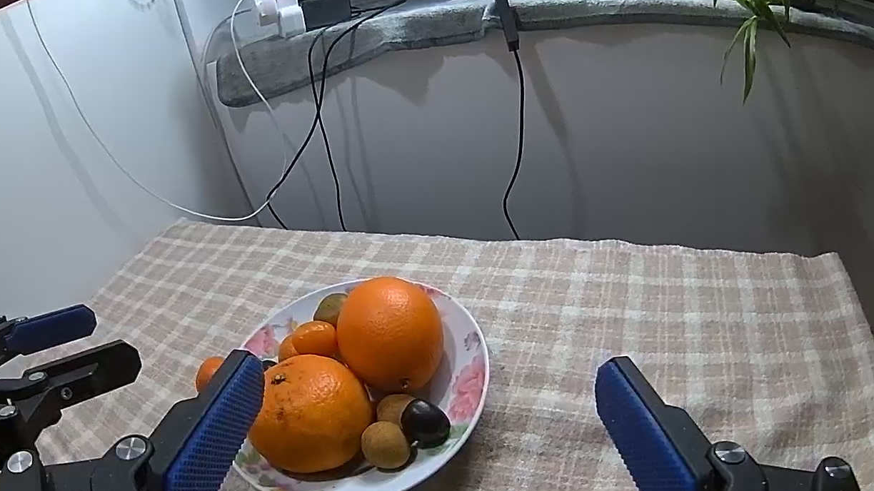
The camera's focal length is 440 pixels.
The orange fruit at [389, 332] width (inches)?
Roughly 2.4 in

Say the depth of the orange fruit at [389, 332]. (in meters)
Roughly 0.239 m

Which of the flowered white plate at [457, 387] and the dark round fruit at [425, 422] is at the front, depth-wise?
The dark round fruit

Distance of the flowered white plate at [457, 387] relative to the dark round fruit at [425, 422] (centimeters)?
Roughly 4.1 cm

